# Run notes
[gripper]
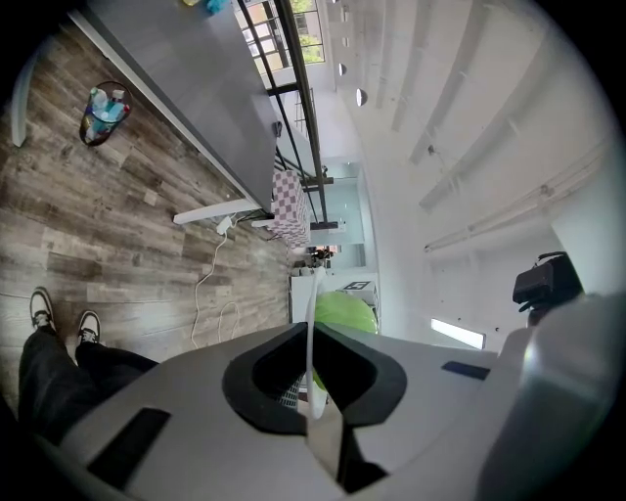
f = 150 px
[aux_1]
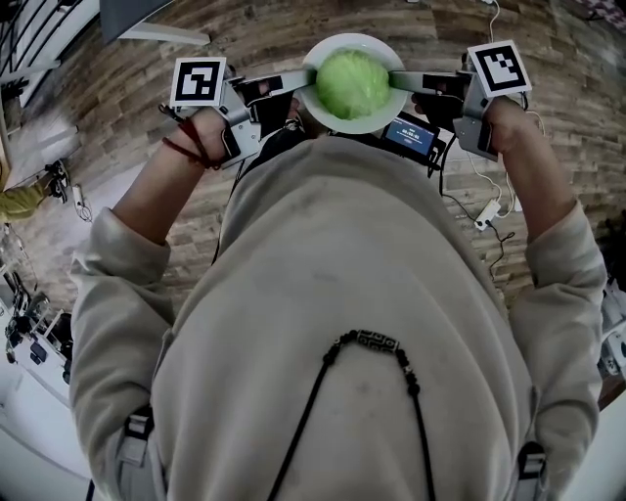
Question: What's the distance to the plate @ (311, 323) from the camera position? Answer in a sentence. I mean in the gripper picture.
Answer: The distance from the camera to the plate @ (311, 323) comes out to 9.6 centimeters.

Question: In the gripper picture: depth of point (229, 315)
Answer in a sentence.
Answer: By my estimate, point (229, 315) is 122.2 centimeters from the camera.

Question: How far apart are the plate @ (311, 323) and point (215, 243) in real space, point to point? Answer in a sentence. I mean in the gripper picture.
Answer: Point (215, 243) lies at a distance from the plate @ (311, 323) of about 130.4 centimeters.

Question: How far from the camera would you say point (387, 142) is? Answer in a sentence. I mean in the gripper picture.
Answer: Relative to the camera, point (387, 142) sits at a depth of 294.3 centimeters.

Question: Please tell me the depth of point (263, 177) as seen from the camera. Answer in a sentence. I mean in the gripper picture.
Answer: The camera sees point (263, 177) at a depth of 67.4 centimeters.

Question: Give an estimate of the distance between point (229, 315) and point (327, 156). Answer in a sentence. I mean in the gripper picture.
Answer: The Euclidean distance from point (229, 315) to point (327, 156) measures 365.3 centimeters.

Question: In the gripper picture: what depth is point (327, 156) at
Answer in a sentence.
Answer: From the lens, point (327, 156) is about 317.2 centimeters away.

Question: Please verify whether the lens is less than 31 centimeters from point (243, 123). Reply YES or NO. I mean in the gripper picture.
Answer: NO.

